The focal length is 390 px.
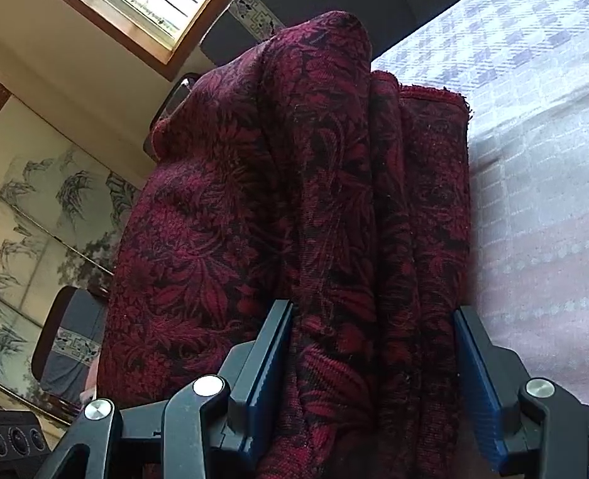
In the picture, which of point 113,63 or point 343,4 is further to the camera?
point 113,63

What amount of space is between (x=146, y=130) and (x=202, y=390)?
69.83 inches

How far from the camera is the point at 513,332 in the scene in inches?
3.85

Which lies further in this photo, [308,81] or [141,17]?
[141,17]

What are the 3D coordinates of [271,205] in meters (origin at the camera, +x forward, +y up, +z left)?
(0.124, 0.011, 0.007)

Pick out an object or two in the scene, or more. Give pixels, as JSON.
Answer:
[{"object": "black speaker", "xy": [6, 442]}, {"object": "painted folding screen", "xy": [0, 228]}]

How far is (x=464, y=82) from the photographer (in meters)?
0.18

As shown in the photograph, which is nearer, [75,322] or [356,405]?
[356,405]

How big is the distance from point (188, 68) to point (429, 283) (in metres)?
1.46

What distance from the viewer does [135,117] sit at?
1599mm

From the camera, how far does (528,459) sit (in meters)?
0.06

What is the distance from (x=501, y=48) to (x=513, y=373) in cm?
17.3

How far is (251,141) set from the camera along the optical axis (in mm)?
128

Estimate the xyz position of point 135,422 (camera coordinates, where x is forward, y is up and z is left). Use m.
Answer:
(0.076, -0.041, 0.038)

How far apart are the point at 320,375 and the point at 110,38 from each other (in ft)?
5.42

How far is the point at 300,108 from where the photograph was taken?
110 mm

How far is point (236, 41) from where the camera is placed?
1071 millimetres

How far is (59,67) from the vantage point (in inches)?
56.48
